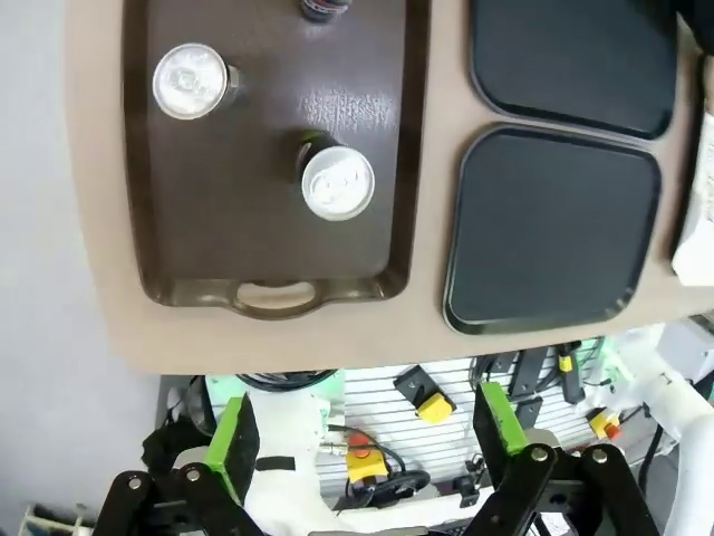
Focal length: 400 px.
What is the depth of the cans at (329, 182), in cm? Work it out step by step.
True size: about 5.2 cm
Opposite edges: (314, 211), (350, 147)
Size in pixels = sqrt((350 - 314)^2 + (211 - 147)^2) = 73 px
Depth = focal length * true size / size in pixels = 400 * 5.2 / 73 = 28.5 cm
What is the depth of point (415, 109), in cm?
35.6
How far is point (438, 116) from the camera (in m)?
0.382
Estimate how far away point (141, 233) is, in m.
0.368
